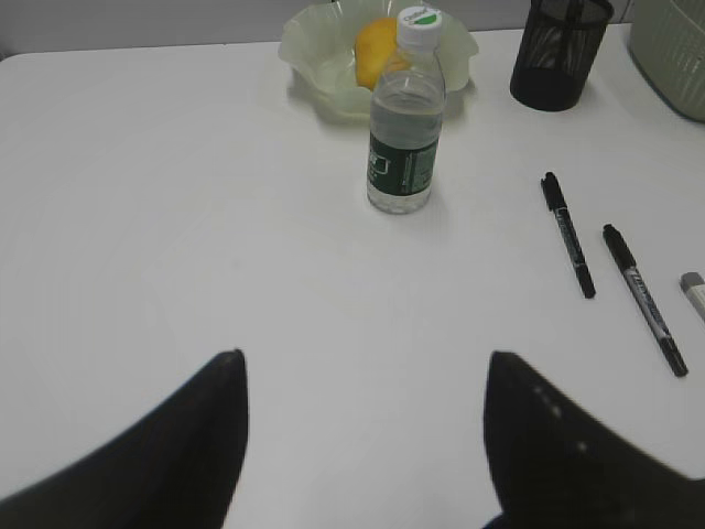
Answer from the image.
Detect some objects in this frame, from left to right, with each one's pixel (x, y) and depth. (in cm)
1. pale green bowl: [318, 41], 63.4 cm
2. orange fruit: [375, 43], 58.7 cm
3. clear plastic water bottle: [408, 104], 40.8 cm
4. black marker pen: [554, 197], 50.1 cm
5. black mesh pen holder: [562, 39], 55.0 cm
6. black marker pen: [624, 259], 45.4 cm
7. green plastic basket: [668, 36], 60.0 cm
8. white marker: [692, 284], 43.7 cm

